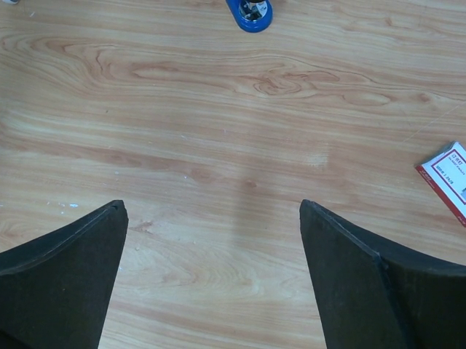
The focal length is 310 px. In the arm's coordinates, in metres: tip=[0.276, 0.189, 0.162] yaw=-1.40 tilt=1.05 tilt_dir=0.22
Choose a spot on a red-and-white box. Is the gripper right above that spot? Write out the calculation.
Red-and-white box: pixel (462, 180)
Going straight down, the gripper lands at: (222, 217)
Gap right in the image ≈ 0.212 m
Gap up in the image ≈ 0.030 m
Image right, in the arm's axes = (cos(yaw), sin(yaw)) = (cos(-1.40), sin(-1.40)) = (0.170, -0.985)
Image up, in the arm's axes = (-sin(yaw), cos(yaw)) = (0.985, 0.170)
Move = gap right × image right + gap up × image up = 0.212 × (0.170, -0.985) + 0.030 × (0.985, 0.170) = (0.066, -0.204) m
New position = tip + move = (0.276, 0.189) + (0.066, -0.204) = (0.342, -0.015) m
Length of the move = √(0.066² + (-0.204)²) = 0.214 m
Lined up (within 0.02 m)? 0.214 ≥ 0.02, so no
